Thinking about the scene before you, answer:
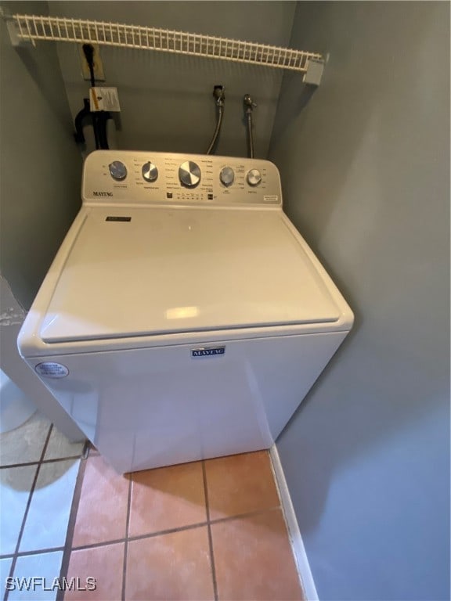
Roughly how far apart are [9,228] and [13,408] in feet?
3.32

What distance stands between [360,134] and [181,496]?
146cm

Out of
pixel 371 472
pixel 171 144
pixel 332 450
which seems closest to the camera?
pixel 371 472

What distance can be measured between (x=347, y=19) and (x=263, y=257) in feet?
2.23

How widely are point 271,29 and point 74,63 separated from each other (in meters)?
0.75

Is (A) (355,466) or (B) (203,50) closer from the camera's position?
(A) (355,466)

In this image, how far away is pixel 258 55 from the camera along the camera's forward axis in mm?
1006

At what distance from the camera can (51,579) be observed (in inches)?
38.1

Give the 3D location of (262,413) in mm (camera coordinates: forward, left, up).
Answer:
(950, -129, -393)

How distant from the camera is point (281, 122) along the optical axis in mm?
1181

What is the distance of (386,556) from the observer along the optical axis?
0.60 metres

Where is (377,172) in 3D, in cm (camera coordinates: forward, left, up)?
(65, -36, 30)

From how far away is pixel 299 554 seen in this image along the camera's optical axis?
1.05m

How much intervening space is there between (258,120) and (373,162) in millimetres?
795

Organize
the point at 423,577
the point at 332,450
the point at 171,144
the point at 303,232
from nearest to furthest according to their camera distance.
the point at 423,577 < the point at 332,450 < the point at 303,232 < the point at 171,144

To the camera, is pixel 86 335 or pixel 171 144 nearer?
pixel 86 335

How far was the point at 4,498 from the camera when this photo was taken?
3.63ft

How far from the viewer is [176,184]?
1.00m

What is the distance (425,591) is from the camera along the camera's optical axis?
501 millimetres

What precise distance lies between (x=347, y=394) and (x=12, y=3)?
1387 mm

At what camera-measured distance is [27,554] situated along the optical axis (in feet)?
3.30

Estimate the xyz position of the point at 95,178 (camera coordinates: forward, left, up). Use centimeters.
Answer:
(96, 46, 43)

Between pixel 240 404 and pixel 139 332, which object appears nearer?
pixel 139 332
